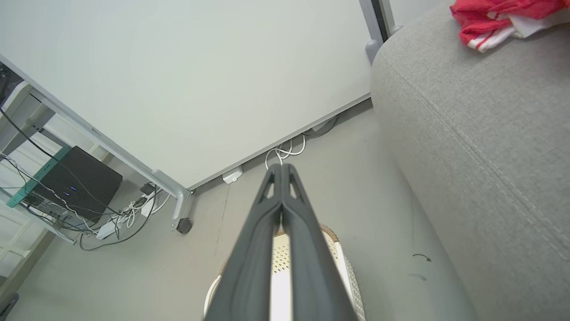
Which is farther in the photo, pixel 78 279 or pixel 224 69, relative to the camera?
pixel 78 279

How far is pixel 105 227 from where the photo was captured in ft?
4.556

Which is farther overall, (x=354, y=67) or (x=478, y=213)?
(x=354, y=67)

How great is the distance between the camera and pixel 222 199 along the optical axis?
948mm

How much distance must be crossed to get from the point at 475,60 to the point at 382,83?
0.149 m

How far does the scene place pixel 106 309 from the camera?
2.897 ft

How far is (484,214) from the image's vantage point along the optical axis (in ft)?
0.586

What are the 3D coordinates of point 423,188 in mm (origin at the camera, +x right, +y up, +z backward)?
(199, -41, -301)

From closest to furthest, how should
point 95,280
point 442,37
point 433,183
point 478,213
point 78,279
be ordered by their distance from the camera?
1. point 478,213
2. point 433,183
3. point 442,37
4. point 95,280
5. point 78,279

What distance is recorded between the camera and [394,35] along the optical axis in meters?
0.394

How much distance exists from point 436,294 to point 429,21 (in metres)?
0.478

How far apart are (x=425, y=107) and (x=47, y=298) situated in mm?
2148

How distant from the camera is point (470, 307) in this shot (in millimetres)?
350

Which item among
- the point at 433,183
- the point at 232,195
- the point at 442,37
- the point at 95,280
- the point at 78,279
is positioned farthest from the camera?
the point at 78,279

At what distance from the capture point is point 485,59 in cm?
22.0

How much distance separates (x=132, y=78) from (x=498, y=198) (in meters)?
0.867

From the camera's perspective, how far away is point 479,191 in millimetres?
185

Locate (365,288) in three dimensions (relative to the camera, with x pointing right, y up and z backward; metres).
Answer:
(0.178, -0.276, -0.459)

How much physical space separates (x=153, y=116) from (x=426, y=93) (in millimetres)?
809

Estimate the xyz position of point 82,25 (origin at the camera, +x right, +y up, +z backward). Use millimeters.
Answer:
(-550, 368, -564)

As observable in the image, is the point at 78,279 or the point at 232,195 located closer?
the point at 232,195

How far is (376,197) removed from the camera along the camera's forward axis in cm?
57.8

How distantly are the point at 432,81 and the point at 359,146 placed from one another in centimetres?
47.2
